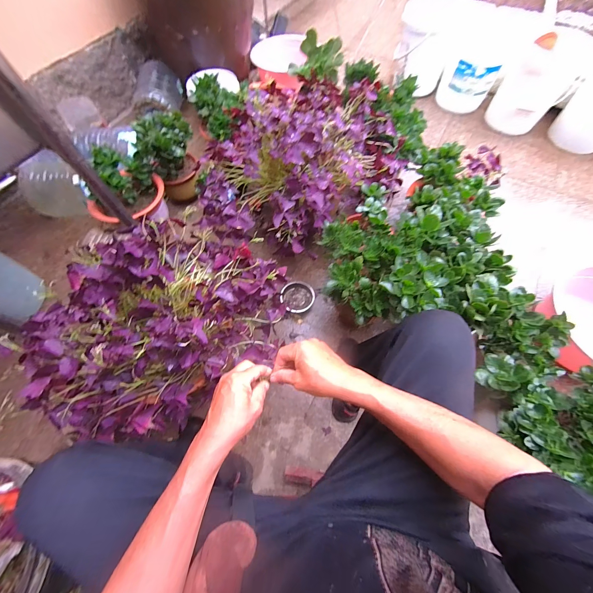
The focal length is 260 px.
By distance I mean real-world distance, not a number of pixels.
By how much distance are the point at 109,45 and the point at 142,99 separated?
434 mm

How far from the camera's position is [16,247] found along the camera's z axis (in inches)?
43.45

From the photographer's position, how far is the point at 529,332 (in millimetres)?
754

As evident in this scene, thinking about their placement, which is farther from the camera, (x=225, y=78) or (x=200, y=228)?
(x=225, y=78)

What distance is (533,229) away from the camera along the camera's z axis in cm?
126.5

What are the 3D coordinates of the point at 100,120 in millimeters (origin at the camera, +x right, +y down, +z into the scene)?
(-973, -870, 1302)

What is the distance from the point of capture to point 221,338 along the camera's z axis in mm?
668

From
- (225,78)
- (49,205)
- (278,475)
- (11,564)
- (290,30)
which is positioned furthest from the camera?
(290,30)

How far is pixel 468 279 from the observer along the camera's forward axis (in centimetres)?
69.9

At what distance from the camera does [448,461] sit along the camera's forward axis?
326 millimetres

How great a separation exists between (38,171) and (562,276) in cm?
215.9

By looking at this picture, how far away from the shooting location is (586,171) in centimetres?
139.2

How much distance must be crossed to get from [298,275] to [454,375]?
722mm

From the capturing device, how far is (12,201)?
121.0 cm

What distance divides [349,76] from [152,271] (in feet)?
3.971

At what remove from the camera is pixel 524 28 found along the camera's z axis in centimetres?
132.4

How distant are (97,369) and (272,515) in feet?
1.377

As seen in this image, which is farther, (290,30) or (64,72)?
(290,30)

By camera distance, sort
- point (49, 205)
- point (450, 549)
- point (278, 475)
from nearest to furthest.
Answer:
point (450, 549), point (278, 475), point (49, 205)

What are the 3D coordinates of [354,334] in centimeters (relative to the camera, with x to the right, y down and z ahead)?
(21.5, 14.2, 97.9)

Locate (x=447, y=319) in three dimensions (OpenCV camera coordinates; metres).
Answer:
(0.261, 0.040, 0.453)

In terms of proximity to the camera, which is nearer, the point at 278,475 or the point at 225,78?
the point at 278,475

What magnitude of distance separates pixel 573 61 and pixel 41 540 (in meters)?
2.377
